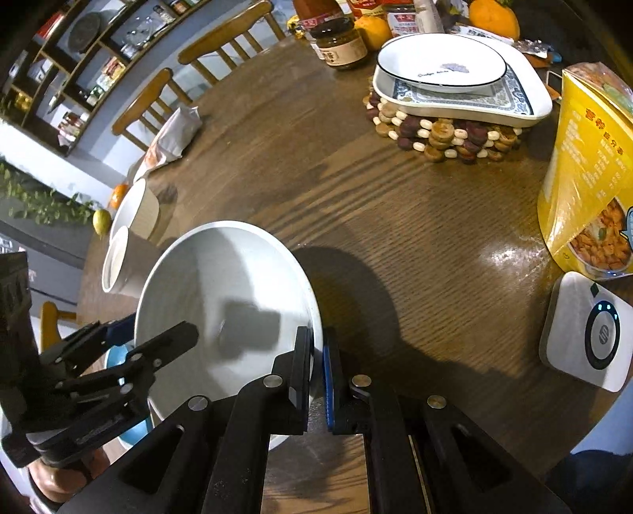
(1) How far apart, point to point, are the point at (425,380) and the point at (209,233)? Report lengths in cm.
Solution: I get 16.3 centimetres.
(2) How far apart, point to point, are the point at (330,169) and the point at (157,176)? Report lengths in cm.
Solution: I get 38.5 centimetres.
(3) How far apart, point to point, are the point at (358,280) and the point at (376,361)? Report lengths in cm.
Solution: I get 5.4 centimetres.
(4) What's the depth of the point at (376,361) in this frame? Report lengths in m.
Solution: It's about 0.139 metres away.
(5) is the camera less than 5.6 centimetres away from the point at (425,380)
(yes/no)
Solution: no
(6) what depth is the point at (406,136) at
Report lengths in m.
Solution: Approximately 0.162 metres.
